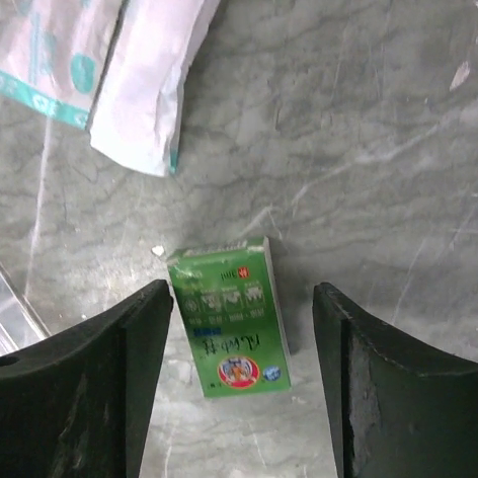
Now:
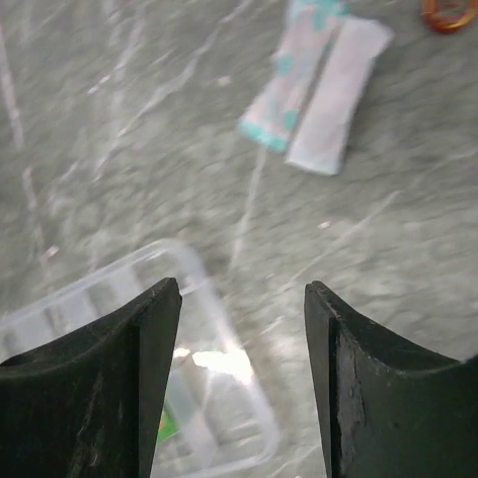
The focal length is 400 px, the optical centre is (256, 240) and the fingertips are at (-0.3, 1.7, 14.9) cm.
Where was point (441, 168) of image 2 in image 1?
[339, 176]
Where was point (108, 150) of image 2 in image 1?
out of view
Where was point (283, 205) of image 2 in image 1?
[92, 215]
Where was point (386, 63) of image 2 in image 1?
out of view
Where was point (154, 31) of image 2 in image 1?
out of view
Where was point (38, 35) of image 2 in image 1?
out of view
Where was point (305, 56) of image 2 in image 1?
out of view
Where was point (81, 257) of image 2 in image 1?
out of view
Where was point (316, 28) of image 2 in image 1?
out of view
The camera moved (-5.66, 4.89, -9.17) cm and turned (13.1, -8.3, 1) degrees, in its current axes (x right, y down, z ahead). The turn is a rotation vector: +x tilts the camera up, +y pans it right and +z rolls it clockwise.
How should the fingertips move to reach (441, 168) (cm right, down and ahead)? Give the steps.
Same point in image 1: (339, 176)
Lens distortion: small
Without the rotation = (339, 176) rotated by (-13.1, 8.3, -1) degrees = (400, 265)
Disparity in y = 265 - 168 = 97 px
Pixels from centre = 265 - 240 = 25 px
Depth = (focal length · move down - pixels from centre · move ahead) / disparity = (400 · 4.89 - 25 · (-9.17)) / 97 = (1956 - (-229.25)) / 97 = 2185.25 / 97 = 22.5 cm
Right of the camera = (x - centre x) · depth / focal length = (441 - 256) · 22.5 / 400 = 10.4 cm
Down from the camera = (y - centre y) · depth / focal length = (168 - 240) · 22.5 / 400 = -4.0 cm
Offset = (right, down, depth) - fingertips = (10.4, -4.0, 22.5) - (-0.3, 1.7, 14.9) = (10.7, -5.7, 7.6) cm
Between the fingers? no
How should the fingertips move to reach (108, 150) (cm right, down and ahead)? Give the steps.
Same point in image 1: out of view, so can't triangulate
Depth ≈ 27.2 cm
Right of the camera = (x - centre x) · depth / focal length = (108 - 256) · 27.2 / 400 = -10.1 cm
Down from the camera = (y - centre y) · depth / focal length = (150 - 240) · 27.2 / 400 = -6.1 cm
Offset = (right, down, depth) - fingertips = (-10.1, -6.1, 27.2) - (-0.3, 1.7, 14.9) = (-9.8, -7.8, 12.3) cm
Between the fingers? no
